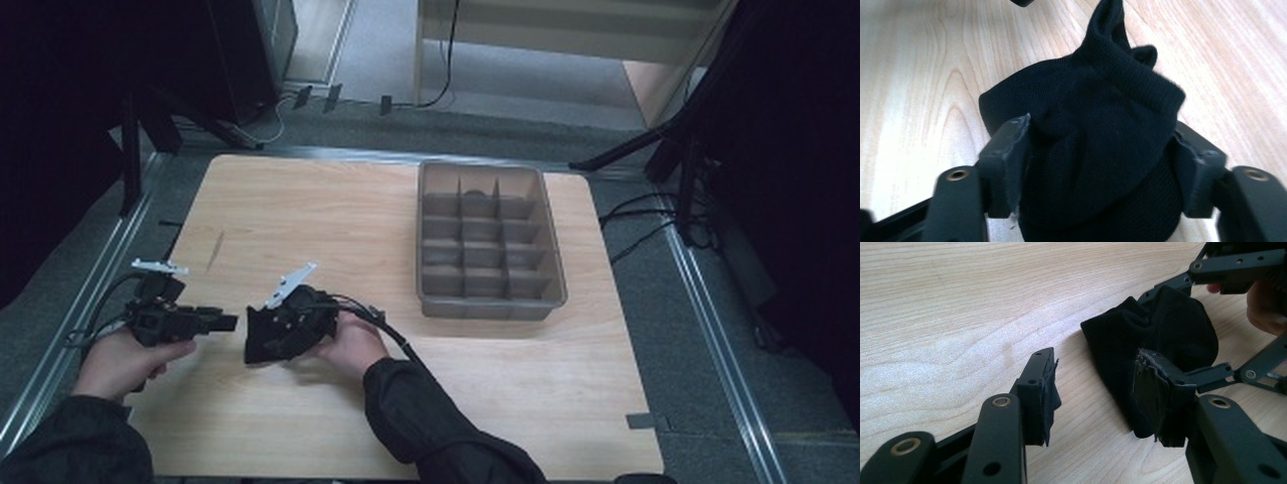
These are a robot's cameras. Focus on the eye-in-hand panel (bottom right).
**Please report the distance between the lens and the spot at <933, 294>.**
About 0.128 m from the camera.

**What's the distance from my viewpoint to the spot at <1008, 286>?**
That's 0.145 m.

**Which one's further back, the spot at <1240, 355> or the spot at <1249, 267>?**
The spot at <1240, 355> is deeper.

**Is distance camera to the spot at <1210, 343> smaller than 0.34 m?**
yes

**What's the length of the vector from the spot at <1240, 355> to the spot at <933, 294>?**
Best guess: 0.268 m.

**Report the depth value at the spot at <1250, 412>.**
About 0.205 m.

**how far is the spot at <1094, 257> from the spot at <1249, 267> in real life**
That's roughly 0.105 m.

